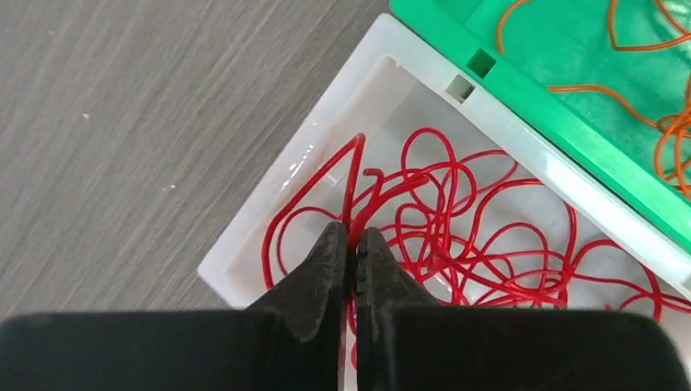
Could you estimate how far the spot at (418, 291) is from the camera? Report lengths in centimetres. Around 9.3 centimetres.
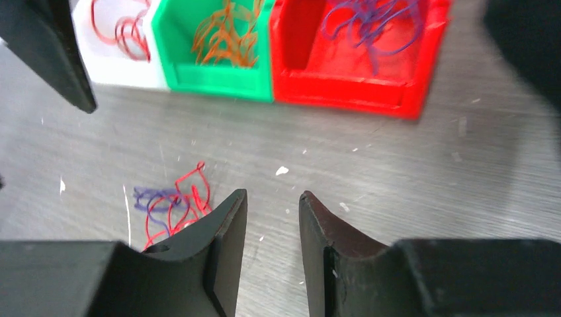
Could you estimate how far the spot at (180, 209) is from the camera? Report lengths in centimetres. Around 28.5 centimetres.
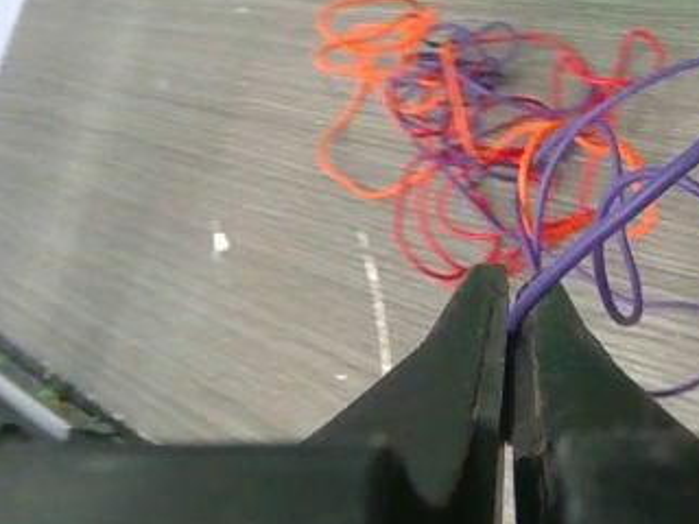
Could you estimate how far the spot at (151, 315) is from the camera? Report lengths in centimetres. Around 50.6 centimetres.
